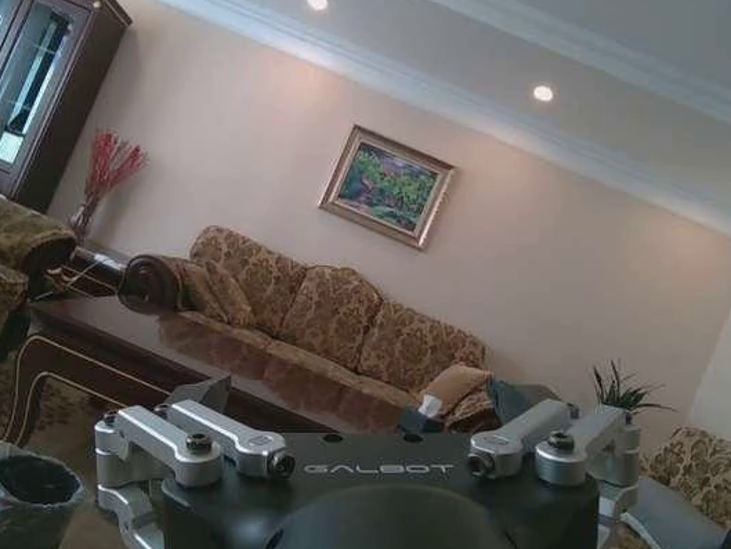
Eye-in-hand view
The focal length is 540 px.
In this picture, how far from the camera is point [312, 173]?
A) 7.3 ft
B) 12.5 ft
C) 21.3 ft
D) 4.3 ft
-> B) 12.5 ft
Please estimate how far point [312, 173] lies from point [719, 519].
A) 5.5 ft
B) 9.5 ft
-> B) 9.5 ft
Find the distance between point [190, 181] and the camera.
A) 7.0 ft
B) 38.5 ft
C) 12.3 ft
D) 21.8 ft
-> C) 12.3 ft
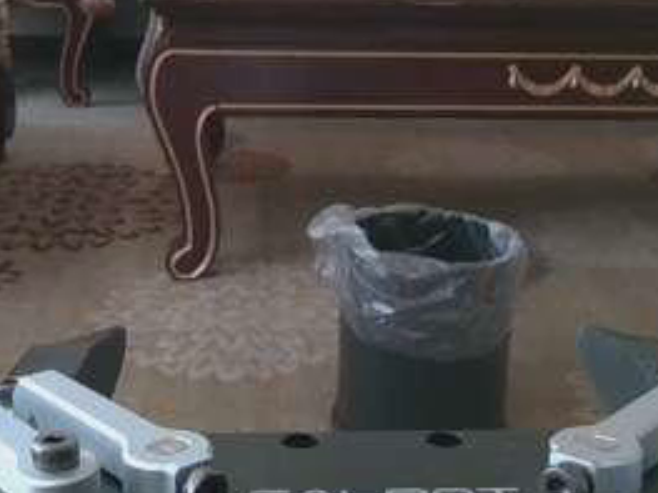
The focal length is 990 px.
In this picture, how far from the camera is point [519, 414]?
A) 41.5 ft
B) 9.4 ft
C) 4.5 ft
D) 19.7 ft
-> C) 4.5 ft
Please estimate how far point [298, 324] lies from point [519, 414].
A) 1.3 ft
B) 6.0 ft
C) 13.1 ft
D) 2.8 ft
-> A) 1.3 ft
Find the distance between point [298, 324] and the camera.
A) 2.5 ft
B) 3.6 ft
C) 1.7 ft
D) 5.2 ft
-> D) 5.2 ft
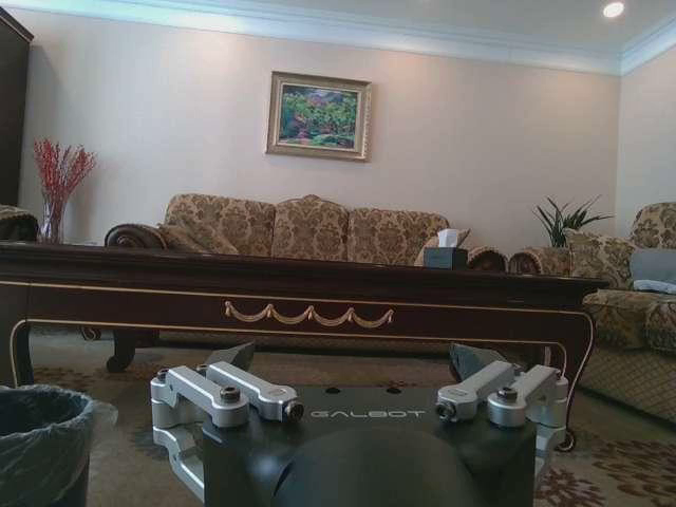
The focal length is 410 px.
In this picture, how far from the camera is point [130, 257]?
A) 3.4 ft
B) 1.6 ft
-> A) 3.4 ft
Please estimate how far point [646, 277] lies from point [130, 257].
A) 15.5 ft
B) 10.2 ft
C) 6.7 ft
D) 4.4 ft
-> C) 6.7 ft
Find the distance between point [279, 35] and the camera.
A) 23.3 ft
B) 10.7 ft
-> B) 10.7 ft
